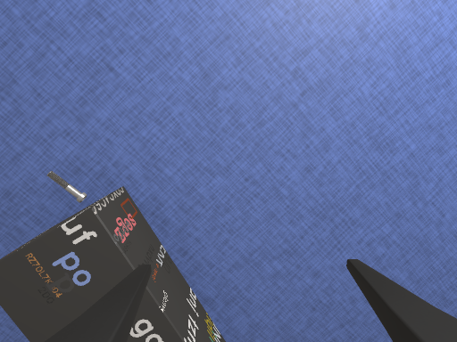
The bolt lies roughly 6.0 inches from the fingertips.
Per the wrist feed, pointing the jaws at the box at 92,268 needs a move down.
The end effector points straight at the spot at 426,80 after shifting 6.1 inches right and 3.3 inches up.
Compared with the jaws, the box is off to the left.
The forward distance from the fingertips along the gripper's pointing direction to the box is 1.0 inches.
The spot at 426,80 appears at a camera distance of 9.1 inches.
